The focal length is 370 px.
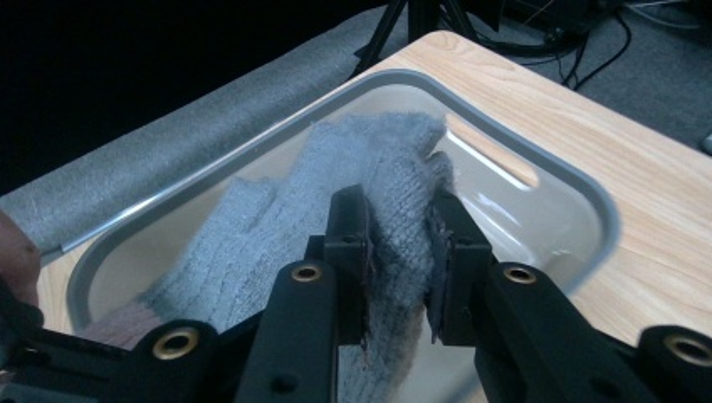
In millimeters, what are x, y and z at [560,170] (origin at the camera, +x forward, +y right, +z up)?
(209, 119, 19)

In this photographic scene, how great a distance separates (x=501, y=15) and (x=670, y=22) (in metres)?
0.621

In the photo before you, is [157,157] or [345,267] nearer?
[345,267]

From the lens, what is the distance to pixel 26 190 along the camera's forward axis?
3.802ft

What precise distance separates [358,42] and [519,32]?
0.624 metres

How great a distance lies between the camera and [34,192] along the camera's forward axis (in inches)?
45.38

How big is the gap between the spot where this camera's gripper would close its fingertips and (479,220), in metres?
0.197

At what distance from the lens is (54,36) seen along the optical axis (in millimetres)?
938

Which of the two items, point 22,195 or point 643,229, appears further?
point 22,195

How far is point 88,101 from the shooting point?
3.533 ft

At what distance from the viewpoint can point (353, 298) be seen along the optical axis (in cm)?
7.9

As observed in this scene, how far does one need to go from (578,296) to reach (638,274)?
0.047 meters

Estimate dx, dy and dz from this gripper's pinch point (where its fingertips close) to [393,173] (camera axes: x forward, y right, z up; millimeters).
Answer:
(-12, 2, 16)

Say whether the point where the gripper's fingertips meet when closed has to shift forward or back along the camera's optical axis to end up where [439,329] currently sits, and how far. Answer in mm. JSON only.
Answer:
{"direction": "back", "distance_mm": 27}

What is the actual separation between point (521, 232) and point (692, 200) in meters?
0.144

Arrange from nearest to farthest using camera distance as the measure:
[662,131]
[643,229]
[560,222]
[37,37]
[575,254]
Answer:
1. [575,254]
2. [560,222]
3. [643,229]
4. [37,37]
5. [662,131]

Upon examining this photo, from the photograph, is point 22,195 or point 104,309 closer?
point 104,309

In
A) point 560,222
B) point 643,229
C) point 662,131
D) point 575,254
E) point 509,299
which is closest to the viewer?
point 509,299

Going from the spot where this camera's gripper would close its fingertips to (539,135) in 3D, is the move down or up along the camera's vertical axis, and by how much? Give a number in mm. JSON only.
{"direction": "up", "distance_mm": 71}

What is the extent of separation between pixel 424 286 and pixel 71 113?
133.2 cm

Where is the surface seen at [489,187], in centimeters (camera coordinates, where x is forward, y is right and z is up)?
(26.9, 10.0, 1.1)

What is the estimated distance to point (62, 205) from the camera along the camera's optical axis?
111.4cm

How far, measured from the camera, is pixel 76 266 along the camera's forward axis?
0.206m

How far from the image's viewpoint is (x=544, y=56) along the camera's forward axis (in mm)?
1348

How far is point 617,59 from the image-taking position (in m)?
1.283

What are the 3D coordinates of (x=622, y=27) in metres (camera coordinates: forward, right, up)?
(1.374, 1.017, 0.665)

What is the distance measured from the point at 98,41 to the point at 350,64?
781mm
